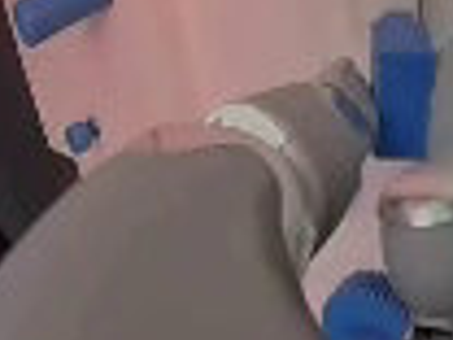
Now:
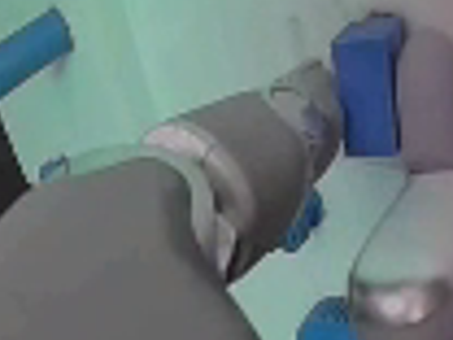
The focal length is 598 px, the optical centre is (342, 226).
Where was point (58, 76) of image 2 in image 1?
[94, 31]
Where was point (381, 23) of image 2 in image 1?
out of view
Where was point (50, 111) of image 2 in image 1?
[81, 68]
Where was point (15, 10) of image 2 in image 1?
out of view
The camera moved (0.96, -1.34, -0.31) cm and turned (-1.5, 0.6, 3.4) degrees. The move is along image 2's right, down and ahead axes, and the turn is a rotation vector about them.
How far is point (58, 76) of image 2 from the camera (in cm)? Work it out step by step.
Same point in image 1: (94, 31)
Lens distortion: too large to triangulate
Estimated depth ≈ 22.2 cm
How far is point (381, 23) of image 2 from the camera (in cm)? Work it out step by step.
Same point in image 1: out of view, so can't triangulate
Estimated depth ≈ 12.9 cm
